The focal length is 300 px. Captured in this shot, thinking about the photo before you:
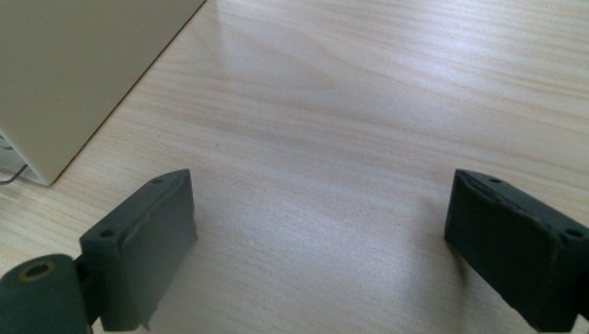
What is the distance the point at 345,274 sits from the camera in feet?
0.33

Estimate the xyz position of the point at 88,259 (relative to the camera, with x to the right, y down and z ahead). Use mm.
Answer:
(-39, 18, 57)

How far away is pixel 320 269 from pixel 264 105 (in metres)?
0.07

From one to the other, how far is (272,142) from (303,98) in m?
0.03

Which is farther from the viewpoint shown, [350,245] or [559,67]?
[559,67]

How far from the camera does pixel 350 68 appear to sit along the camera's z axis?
14.7 centimetres

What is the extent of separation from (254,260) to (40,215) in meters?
0.09

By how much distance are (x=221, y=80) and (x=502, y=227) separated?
0.408ft

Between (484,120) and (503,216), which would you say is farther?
(484,120)

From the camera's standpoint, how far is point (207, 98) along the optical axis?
13.9 centimetres

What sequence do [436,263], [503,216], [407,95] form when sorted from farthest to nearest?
[407,95]
[436,263]
[503,216]

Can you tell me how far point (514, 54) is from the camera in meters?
0.15

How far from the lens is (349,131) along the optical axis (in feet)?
0.42

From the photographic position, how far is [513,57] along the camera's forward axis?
149mm

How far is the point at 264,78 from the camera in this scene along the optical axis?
14.4cm

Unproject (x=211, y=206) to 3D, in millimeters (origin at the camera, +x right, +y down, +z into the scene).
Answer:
(-31, 15, 113)

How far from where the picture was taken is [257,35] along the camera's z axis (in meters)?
0.16
